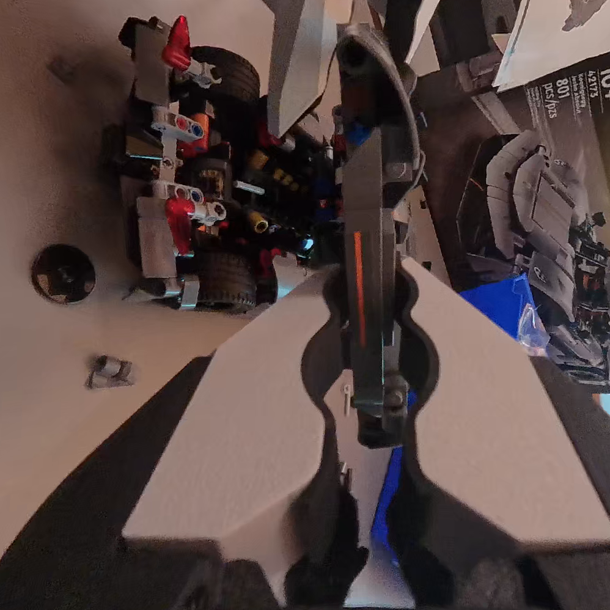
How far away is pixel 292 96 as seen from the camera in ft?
0.60

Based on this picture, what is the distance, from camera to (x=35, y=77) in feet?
0.71

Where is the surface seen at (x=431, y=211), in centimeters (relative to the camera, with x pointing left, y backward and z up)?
(-15.0, -55.7, 10.9)

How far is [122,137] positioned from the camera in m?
0.21

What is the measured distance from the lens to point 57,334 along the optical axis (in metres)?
0.21

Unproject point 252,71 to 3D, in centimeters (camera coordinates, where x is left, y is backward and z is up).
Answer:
(2.4, -25.4, 11.7)

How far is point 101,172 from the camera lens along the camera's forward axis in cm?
23.5

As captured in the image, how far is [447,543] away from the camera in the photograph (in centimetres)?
7.0

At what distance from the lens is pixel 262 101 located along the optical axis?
0.833 feet

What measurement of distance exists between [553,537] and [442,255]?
0.55 m

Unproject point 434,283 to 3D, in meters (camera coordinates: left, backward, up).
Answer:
(-0.032, -0.114, 0.005)

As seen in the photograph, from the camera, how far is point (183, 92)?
23.2 cm

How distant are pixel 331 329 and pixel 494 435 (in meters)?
0.04

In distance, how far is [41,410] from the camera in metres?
0.20

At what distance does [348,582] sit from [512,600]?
33.6 centimetres
